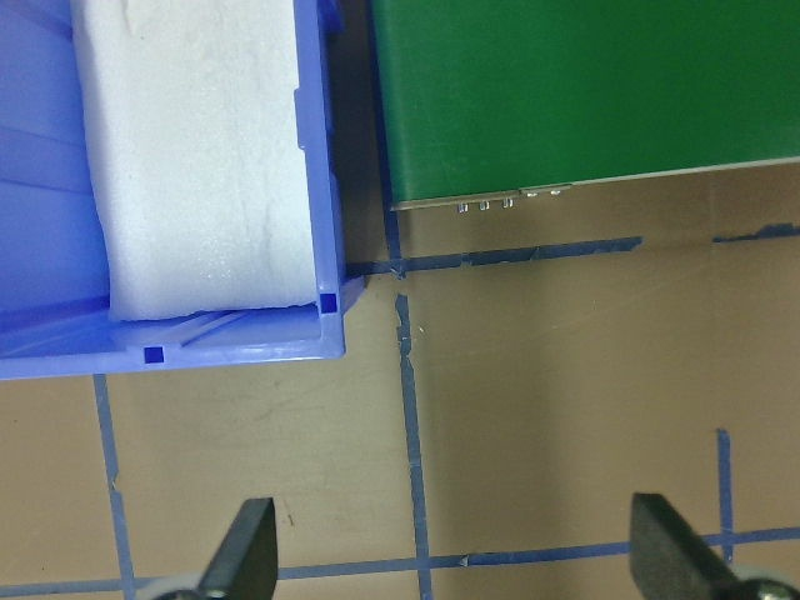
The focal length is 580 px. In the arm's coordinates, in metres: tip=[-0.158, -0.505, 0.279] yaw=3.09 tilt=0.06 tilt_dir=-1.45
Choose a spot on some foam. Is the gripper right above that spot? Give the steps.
Foam: at (190, 81)
Where the gripper would land: (426, 355)
Offset right in the image ~ -0.157 m
Offset up in the image ~ 0.198 m
Image right, in the arm's axes = (cos(yaw), sin(yaw)) = (cos(3.09), sin(3.09)) = (-0.999, 0.052)
Image up, in the arm's axes = (-sin(yaw), cos(yaw)) = (-0.052, -0.999)
Move = offset right * image right + offset up * image up = -0.157 * (-0.999, 0.052) + 0.198 * (-0.052, -0.999) = (0.147, -0.206) m
New position = tip + move = (-0.158, -0.505) + (0.147, -0.206) = (-0.011, -0.711) m
Length of the move = sqrt(0.147**2 + (-0.206)**2) = 0.253 m
Lined up (within 0.02 m)? 0.253 >= 0.02, so no
